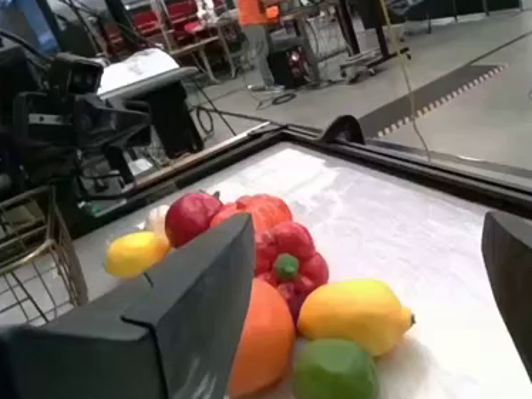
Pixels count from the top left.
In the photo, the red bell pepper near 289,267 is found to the left of the gripper.
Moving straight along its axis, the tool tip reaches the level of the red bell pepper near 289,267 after 21.5 cm.
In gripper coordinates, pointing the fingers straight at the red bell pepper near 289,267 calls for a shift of 3.9 cm to the left and 15.4 cm down.
